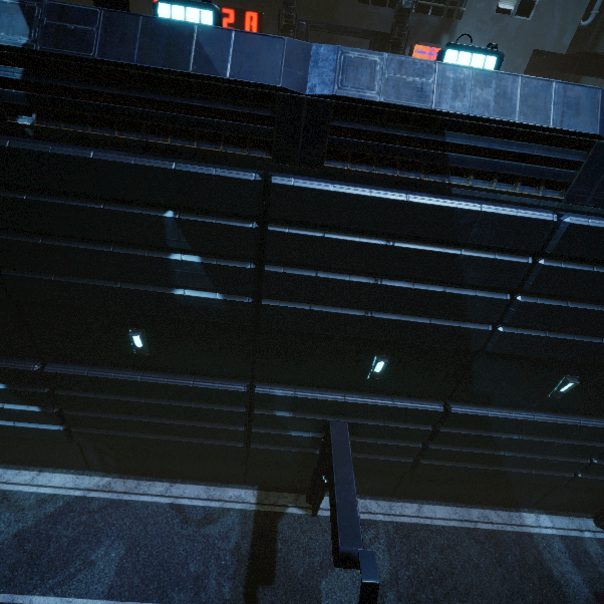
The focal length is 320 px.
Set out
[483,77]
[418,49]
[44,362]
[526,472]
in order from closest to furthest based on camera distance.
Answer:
[483,77], [44,362], [526,472], [418,49]

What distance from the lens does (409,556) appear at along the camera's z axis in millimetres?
11597

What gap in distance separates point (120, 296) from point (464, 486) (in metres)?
13.9

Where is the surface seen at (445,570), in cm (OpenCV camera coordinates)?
(509, 951, 1141)

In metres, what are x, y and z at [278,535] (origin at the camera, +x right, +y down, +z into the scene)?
(-0.86, 8.44, 11.54)

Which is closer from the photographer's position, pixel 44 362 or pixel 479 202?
pixel 479 202

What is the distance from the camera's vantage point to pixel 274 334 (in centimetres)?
847

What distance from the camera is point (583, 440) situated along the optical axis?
10.7 meters

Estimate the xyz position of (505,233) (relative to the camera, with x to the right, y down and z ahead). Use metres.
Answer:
(4.16, -1.41, 6.68)

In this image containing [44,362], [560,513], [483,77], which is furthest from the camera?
[560,513]

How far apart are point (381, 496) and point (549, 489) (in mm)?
6455

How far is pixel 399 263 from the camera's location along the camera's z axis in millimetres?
7073

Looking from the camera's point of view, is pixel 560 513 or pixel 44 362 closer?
pixel 44 362

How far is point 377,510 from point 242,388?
815 cm

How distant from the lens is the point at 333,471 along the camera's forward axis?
8.72 m

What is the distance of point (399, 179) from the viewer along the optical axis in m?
6.65

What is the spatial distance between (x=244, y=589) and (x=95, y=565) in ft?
15.8

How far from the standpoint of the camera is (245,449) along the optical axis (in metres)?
11.5

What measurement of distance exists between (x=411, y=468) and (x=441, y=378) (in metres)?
4.57

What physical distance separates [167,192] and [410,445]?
1048cm

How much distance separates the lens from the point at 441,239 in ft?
22.2

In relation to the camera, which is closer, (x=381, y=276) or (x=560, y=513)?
(x=381, y=276)

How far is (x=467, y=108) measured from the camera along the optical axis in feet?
19.6
